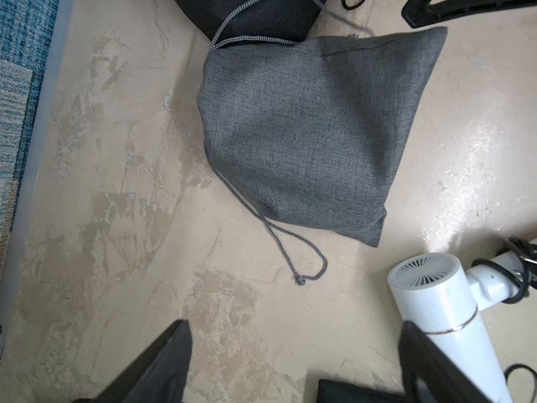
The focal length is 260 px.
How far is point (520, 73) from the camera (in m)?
0.276
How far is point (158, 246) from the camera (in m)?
0.311
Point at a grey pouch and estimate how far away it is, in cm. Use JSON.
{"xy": [307, 109], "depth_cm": 23.1}
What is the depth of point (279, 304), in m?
0.301
